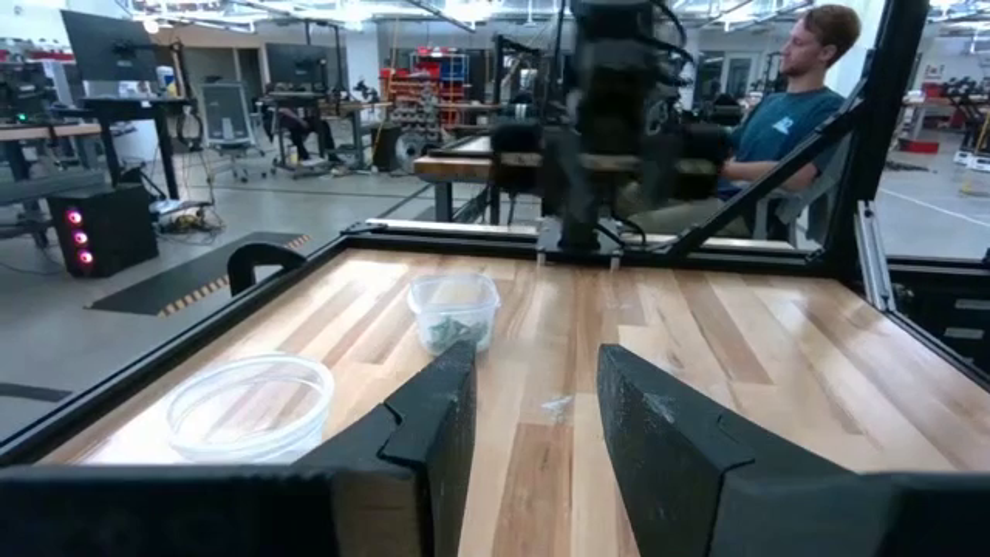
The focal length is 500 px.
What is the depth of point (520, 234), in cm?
82.9
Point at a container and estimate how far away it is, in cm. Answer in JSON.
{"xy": [455, 317], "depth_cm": 46.7}
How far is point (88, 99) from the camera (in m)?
3.00
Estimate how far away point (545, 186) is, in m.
0.41
